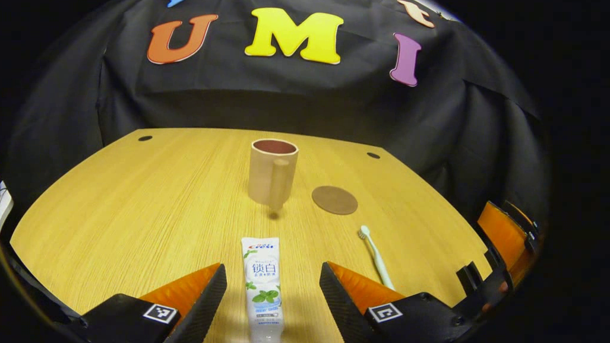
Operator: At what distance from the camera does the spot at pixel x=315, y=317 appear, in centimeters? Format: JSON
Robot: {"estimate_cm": 14.5}
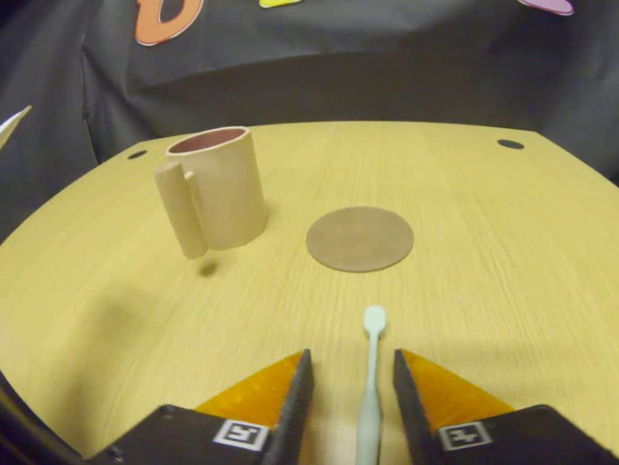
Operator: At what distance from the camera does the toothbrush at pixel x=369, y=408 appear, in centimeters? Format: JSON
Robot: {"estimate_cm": 11.4}
